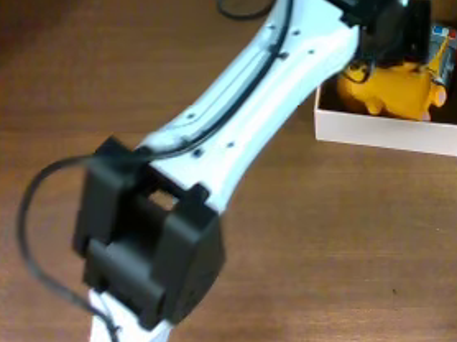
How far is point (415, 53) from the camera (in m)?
0.737
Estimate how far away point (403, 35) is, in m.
0.731
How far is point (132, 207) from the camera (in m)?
0.524
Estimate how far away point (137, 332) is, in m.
0.547
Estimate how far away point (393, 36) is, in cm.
70.0
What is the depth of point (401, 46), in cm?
74.1
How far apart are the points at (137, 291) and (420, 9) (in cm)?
38.6
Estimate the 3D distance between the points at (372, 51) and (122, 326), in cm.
33.2
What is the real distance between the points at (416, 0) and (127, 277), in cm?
38.8
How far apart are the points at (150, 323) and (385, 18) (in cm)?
28.2
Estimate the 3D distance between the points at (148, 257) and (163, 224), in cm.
2.5
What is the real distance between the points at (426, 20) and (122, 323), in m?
0.392
